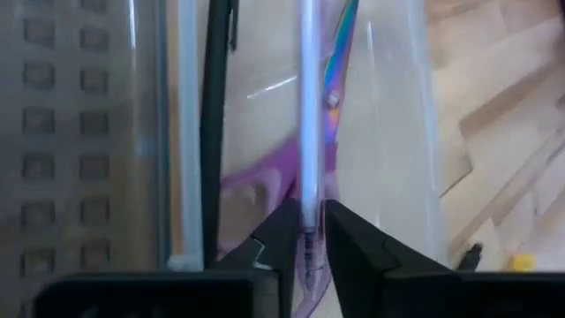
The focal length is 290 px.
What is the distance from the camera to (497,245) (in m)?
0.241

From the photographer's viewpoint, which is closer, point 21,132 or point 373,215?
point 21,132

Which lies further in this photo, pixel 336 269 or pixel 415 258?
pixel 336 269

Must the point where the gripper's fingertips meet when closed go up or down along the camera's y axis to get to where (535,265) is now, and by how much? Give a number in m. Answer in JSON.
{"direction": "down", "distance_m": 0.078}

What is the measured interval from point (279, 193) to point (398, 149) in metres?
0.105

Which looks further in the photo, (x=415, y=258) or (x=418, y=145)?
(x=418, y=145)

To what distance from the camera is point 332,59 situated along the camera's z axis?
6.25 inches

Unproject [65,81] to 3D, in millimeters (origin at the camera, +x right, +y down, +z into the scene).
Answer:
(-83, -31, 107)

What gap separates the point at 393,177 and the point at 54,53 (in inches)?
7.36

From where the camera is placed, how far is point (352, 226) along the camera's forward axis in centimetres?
8.1

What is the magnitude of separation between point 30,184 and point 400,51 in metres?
0.221

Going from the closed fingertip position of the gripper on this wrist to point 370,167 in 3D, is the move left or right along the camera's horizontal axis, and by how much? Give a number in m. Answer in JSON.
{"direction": "right", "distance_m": 0.044}

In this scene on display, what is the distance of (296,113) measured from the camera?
0.154 meters

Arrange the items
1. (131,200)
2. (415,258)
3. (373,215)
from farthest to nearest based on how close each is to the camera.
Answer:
(373,215)
(131,200)
(415,258)

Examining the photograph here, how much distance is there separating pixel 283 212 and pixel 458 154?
0.641 ft

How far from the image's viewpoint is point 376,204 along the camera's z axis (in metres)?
0.181

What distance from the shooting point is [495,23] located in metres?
0.274

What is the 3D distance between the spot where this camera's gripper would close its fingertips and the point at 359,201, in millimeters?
74

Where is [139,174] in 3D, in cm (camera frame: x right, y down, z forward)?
(-5.9, 0.5, 11.5)

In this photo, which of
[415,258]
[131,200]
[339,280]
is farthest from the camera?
[131,200]

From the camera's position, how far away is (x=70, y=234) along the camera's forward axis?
0.340ft

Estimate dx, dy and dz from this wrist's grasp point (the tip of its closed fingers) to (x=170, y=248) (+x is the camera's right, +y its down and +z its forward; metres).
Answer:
(-0.057, 0.016, 0.008)

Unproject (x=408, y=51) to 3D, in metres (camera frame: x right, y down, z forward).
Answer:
(0.091, -0.082, 0.210)

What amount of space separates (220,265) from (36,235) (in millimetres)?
83

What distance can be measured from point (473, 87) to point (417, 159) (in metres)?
0.103

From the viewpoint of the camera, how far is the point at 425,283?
0.043 meters

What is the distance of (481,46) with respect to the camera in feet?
0.846
